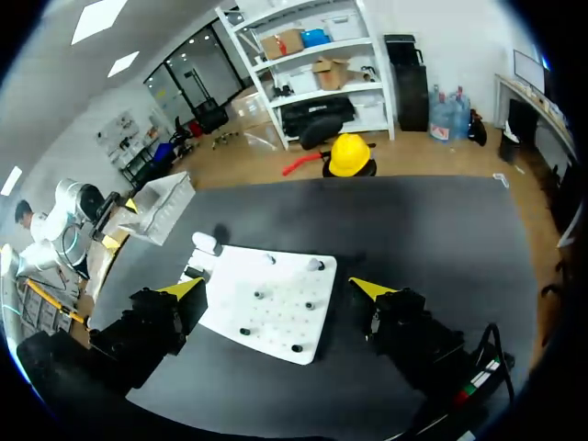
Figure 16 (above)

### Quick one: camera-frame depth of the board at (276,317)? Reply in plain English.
It's about 9.6 inches away.

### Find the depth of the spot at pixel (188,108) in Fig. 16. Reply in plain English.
It's roughly 143.2 inches from the lens.

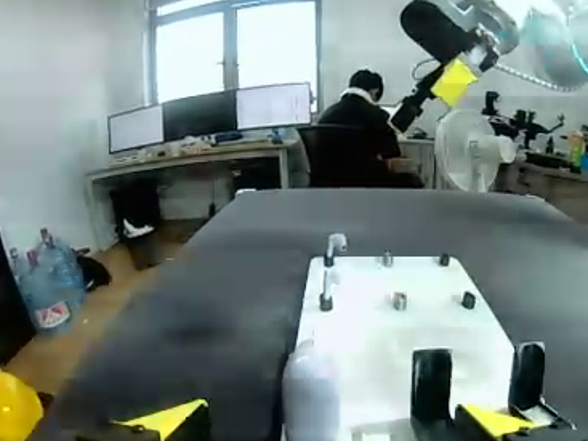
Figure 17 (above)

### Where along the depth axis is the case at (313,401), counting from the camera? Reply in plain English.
Somewhere near 4.4 inches.

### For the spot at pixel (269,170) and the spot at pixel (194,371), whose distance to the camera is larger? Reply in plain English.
Farther: the spot at pixel (269,170)

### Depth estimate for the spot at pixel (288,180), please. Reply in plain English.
Its depth is about 88.4 inches.

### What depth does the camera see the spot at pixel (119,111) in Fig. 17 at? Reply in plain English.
Estimated at 109.3 inches.

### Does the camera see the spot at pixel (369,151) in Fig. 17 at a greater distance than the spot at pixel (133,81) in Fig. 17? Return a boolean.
false

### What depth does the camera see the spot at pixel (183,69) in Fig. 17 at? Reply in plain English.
Roughly 113.7 inches.

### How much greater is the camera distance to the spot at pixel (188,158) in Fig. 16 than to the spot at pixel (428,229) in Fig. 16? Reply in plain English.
Something like 123.6 inches.

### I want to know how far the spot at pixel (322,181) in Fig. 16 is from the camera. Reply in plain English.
16.0 inches from the camera.

